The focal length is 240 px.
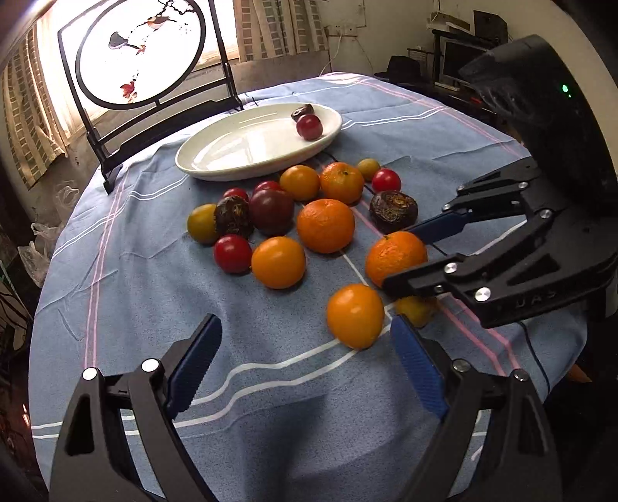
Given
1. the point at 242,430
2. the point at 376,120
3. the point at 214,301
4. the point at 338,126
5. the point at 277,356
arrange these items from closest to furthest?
the point at 242,430, the point at 277,356, the point at 214,301, the point at 338,126, the point at 376,120

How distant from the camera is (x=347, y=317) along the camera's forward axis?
129 millimetres

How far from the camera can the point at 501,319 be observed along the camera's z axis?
71 mm

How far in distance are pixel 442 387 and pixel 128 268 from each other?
0.271 meters

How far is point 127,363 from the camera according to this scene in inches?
5.51

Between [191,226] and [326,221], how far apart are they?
0.403ft

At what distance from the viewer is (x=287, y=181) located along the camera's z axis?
0.741 feet

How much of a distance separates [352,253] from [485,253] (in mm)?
111

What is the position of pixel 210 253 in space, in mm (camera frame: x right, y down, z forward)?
(-87, -1, 206)

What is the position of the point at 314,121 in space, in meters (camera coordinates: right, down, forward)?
(0.013, -0.188, 0.298)

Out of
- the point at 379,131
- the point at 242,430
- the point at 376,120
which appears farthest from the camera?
the point at 376,120

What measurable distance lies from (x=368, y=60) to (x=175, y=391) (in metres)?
1.624

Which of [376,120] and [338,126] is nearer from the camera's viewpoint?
[338,126]

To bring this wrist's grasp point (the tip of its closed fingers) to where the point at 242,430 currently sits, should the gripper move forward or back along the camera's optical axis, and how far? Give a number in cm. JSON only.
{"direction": "back", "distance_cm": 2.4}

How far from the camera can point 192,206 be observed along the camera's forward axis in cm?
25.9

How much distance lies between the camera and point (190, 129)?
1.590 feet

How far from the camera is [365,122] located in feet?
1.211

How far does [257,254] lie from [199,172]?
0.509ft

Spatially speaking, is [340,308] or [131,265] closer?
[340,308]

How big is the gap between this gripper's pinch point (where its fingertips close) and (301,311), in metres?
0.031

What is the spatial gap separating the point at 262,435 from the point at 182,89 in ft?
4.248

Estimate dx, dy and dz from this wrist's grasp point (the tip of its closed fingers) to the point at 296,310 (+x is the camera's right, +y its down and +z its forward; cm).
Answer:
(-0.6, 0.5, 3.1)

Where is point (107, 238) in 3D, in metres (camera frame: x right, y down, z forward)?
(-0.285, -0.022, 0.253)

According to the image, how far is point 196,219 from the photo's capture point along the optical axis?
0.197 meters

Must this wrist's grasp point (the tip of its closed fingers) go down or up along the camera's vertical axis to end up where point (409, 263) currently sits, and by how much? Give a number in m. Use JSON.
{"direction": "up", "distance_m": 0.029}

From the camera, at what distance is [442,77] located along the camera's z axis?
1.071m
